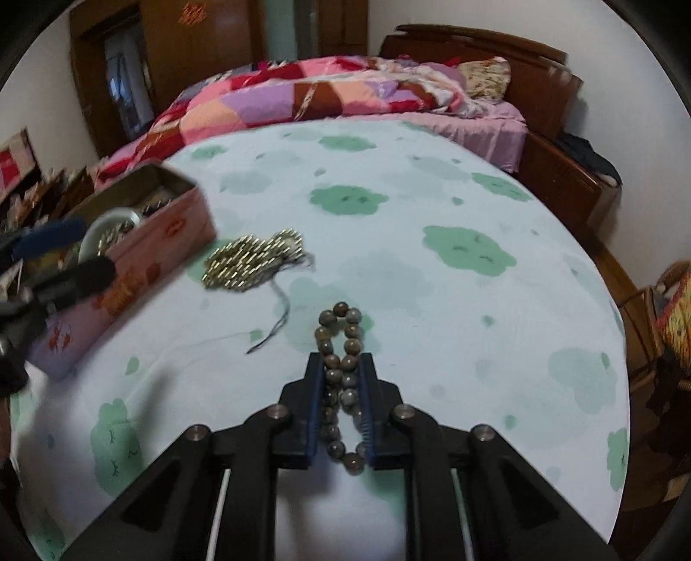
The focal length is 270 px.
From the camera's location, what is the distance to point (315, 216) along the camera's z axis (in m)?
0.204

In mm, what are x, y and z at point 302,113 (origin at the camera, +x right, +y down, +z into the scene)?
(-119, -618, 744)

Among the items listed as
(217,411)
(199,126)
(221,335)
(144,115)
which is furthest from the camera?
(144,115)

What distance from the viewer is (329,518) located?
8.3 cm

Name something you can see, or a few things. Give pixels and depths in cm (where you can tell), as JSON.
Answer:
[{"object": "pale jade bangle", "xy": [108, 225]}, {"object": "dark thread", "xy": [255, 347]}, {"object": "brown bead bracelet", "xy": [341, 345]}, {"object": "tablecloth", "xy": [432, 302], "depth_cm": 15.2}, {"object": "pink tin", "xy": [143, 268], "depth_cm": 15.5}]

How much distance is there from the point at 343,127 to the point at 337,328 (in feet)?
1.007

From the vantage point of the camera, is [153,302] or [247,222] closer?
[153,302]

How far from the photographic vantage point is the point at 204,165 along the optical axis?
0.276m

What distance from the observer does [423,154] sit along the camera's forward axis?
26.4 centimetres

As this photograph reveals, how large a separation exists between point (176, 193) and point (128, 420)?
0.730 feet

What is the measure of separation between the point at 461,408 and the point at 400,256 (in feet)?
0.346

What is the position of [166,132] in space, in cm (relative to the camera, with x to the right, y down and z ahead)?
(-58.8, -55.8, 64.2)

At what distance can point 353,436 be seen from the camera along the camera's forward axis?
10.8 cm

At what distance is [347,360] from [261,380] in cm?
4.6

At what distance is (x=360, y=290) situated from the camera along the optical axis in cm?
16.0

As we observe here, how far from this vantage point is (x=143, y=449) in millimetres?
98

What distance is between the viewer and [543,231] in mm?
184

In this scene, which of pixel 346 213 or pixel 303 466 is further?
pixel 346 213
